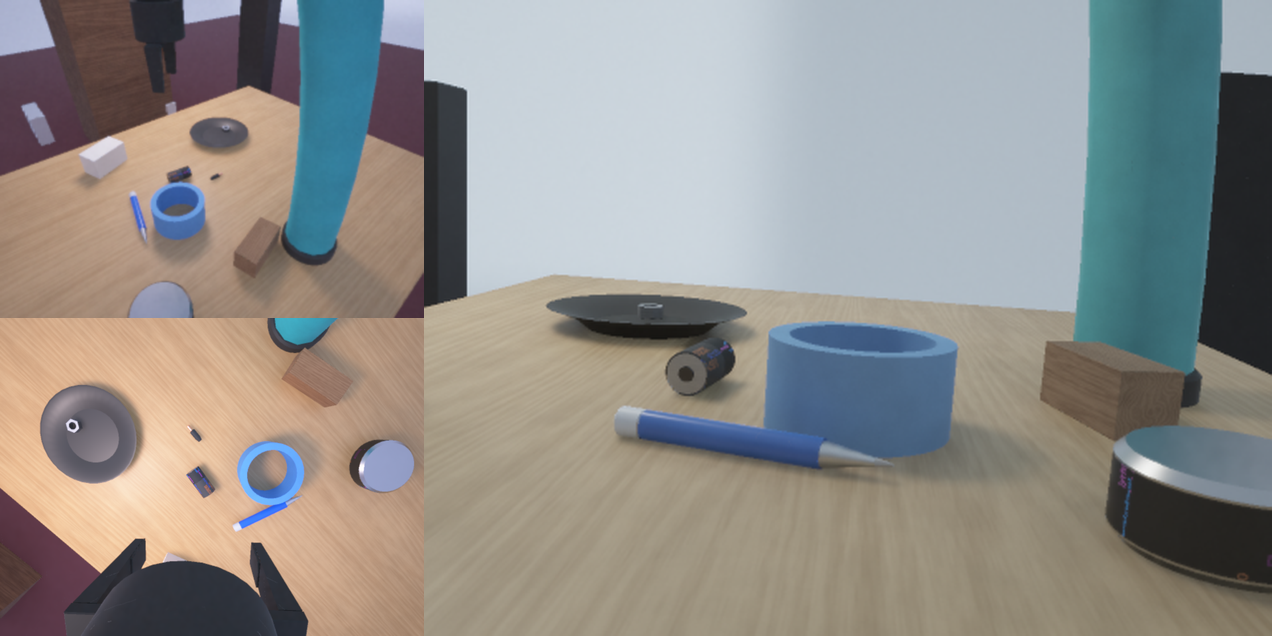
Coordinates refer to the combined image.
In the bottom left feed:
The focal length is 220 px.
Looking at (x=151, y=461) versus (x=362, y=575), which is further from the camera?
(x=362, y=575)

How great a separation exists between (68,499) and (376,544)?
0.575 meters

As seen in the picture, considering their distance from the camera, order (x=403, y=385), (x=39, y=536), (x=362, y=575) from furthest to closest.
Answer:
(x=39, y=536)
(x=362, y=575)
(x=403, y=385)

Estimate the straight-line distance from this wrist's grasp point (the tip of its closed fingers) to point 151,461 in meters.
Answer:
0.252

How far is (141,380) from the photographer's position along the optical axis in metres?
0.355

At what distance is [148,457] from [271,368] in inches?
9.81

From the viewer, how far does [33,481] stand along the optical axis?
39.4cm

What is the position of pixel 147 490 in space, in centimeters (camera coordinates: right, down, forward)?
(-11.6, 2.4, 39.3)

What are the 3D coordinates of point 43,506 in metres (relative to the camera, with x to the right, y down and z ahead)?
(-0.311, 0.056, 0.403)

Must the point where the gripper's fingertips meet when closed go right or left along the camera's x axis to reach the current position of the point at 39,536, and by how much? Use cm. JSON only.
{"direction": "left", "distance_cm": 93.2}

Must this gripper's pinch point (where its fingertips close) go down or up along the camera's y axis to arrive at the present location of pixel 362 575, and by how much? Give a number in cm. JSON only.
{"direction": "down", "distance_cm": 13.5}

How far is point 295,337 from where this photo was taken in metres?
0.302

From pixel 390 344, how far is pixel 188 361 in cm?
31.3

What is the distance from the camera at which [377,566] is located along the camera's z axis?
41.5 centimetres

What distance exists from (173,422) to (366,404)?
0.319 m

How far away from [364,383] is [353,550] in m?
0.295

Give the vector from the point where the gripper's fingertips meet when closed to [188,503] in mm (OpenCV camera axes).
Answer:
(-31, -7, 233)

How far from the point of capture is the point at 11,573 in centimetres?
114.1

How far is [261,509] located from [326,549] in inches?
5.75

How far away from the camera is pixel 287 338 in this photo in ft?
1.027

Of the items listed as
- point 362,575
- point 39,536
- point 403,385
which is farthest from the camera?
point 39,536

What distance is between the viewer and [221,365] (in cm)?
34.8

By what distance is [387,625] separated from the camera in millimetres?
442

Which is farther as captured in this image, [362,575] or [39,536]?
[39,536]

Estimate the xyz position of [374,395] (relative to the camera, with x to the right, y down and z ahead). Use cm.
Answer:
(26.3, -13.2, 35.2)

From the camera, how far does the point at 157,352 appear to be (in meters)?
0.346
